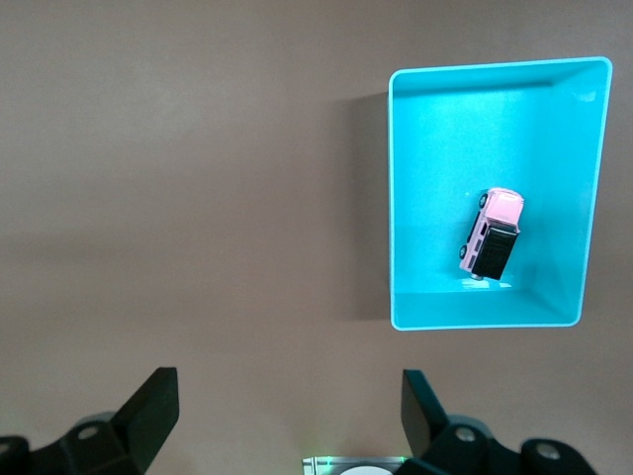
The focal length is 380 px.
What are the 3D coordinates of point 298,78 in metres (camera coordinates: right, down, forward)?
(-0.027, -0.204, 0.486)

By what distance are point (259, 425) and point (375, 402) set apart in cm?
19.5

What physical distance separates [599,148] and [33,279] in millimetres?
773

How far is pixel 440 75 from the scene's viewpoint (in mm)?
391

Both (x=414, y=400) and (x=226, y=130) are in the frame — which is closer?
(x=414, y=400)

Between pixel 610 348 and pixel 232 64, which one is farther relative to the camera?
pixel 610 348

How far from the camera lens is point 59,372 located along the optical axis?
0.628 metres

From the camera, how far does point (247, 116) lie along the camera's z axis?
503mm

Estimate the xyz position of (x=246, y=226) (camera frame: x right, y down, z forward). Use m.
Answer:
(-0.102, -0.018, 0.542)

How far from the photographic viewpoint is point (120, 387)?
0.627m

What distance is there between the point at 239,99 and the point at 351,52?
15.4cm

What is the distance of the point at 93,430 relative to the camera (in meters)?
0.107

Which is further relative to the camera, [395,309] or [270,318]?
[270,318]

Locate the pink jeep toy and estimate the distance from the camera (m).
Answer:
[492, 233], 0.481 m

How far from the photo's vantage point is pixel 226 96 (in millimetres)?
499

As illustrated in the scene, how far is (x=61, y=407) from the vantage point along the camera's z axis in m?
0.646

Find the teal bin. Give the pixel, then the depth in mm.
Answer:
(425, 193), 512 mm

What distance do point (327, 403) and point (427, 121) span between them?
44.6cm

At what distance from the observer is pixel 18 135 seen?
0.532 meters
